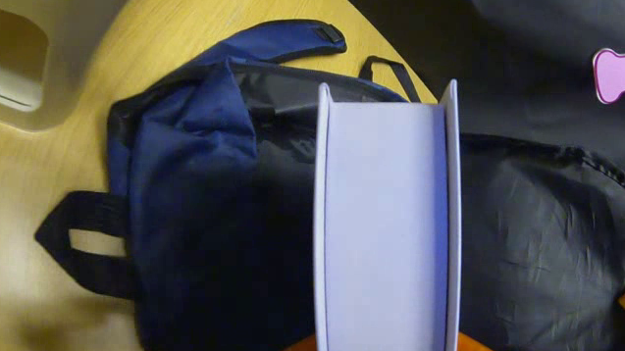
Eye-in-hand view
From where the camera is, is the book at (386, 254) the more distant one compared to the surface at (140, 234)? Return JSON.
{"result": false}
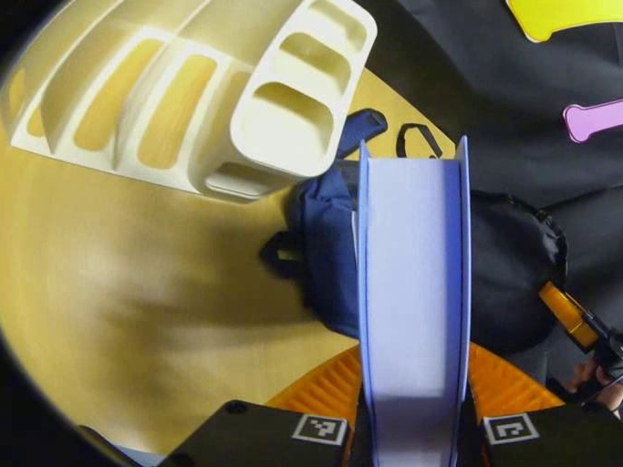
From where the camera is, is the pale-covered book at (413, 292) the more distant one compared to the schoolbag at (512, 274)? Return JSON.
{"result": false}
